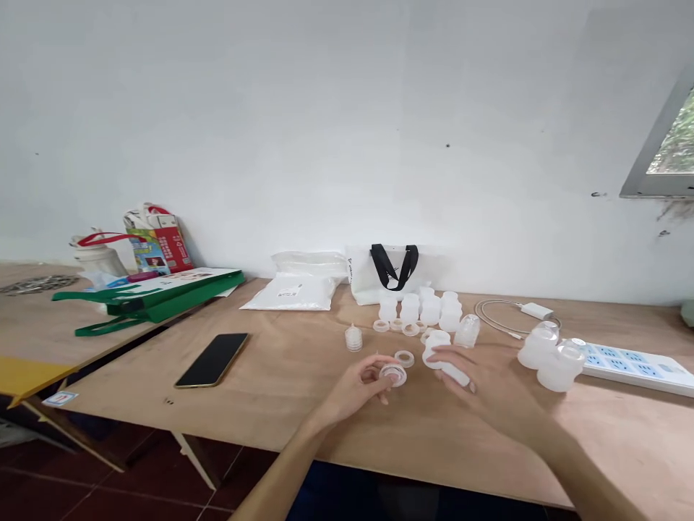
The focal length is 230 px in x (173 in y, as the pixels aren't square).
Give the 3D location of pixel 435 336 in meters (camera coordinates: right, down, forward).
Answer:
(0.176, 0.198, 0.434)

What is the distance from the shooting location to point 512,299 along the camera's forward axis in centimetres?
70.9

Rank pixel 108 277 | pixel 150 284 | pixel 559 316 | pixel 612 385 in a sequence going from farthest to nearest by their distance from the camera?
pixel 108 277
pixel 150 284
pixel 559 316
pixel 612 385

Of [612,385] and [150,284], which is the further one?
[150,284]

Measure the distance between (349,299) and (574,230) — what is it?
71.3 cm

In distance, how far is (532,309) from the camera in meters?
0.64

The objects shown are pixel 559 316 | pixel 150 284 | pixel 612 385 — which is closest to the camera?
pixel 612 385

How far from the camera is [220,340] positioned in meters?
0.60

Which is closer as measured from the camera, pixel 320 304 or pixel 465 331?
pixel 465 331

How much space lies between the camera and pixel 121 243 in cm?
95.4

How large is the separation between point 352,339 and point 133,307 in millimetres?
746

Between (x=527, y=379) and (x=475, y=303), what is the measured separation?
12.27 inches

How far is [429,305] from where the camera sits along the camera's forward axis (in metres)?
0.61

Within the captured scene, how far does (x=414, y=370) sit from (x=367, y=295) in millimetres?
309

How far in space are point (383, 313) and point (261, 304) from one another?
0.38 meters

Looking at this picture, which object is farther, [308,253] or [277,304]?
[308,253]

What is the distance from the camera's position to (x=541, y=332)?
16.48 inches

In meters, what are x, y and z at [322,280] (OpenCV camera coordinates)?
(-0.079, 0.090, 0.804)

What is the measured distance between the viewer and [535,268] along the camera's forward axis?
64.9 centimetres

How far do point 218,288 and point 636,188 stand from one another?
52.75 inches

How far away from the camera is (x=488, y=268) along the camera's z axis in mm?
695

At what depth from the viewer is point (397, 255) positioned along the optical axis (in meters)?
0.62

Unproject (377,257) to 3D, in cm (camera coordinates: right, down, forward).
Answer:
(8.3, -1.1, 60.3)
